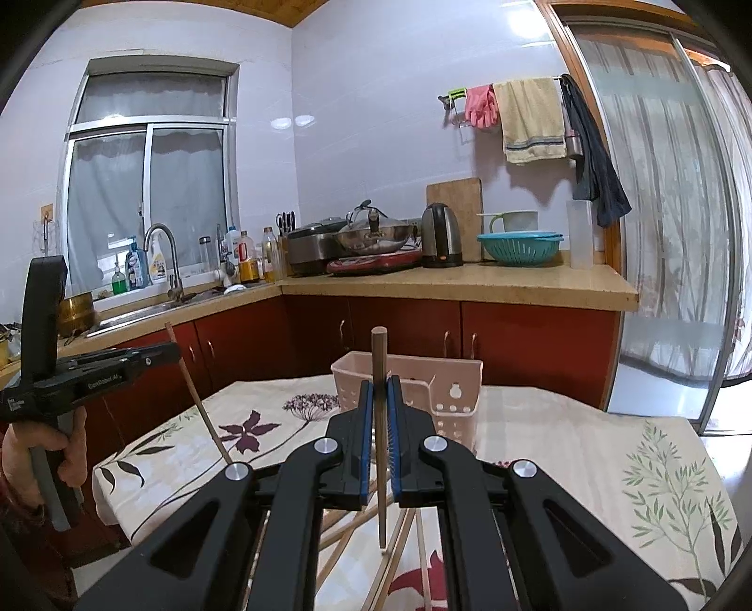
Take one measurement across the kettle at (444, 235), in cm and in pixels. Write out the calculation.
Physical size ≈ 13.7 cm
Endpoints: (421, 235), (460, 235)
Size in pixels = 460 − 421 = 39 px
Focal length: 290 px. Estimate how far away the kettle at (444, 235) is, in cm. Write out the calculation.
Distance from the camera = focal length × physical size / size in pixels = 290 × 13.7 / 39 = 101.9 cm
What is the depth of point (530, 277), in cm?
64.5
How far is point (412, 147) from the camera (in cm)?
118.9
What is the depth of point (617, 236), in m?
0.74
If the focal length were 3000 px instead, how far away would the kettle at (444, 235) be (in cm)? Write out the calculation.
Distance from the camera = focal length × physical size / size in pixels = 3000 × 13.7 / 39 = 1053.8 cm
